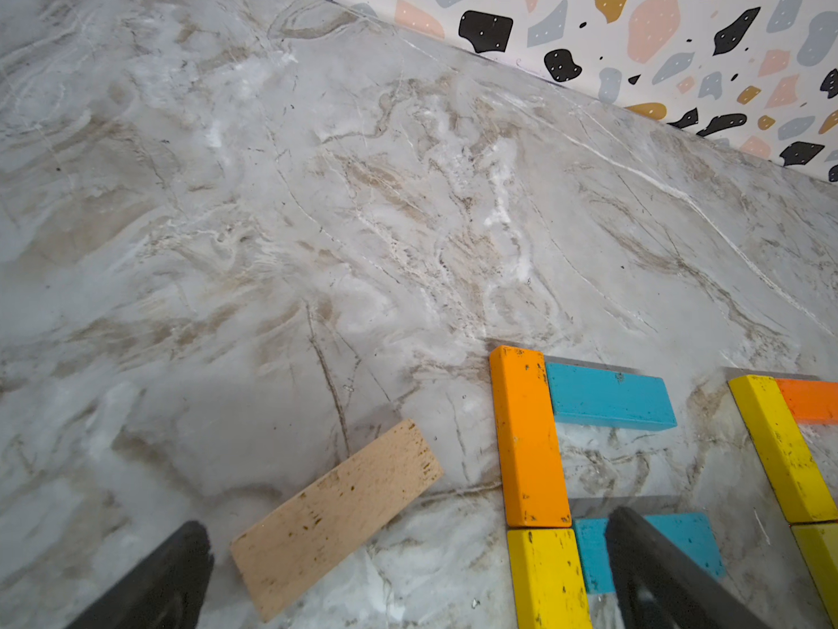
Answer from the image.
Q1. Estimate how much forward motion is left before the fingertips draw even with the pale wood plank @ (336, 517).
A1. Around 1.7 inches

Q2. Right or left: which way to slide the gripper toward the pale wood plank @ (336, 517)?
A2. Left

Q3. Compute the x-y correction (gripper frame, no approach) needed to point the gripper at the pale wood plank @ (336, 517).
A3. Left by 0.9 inches; down by 1.9 inches

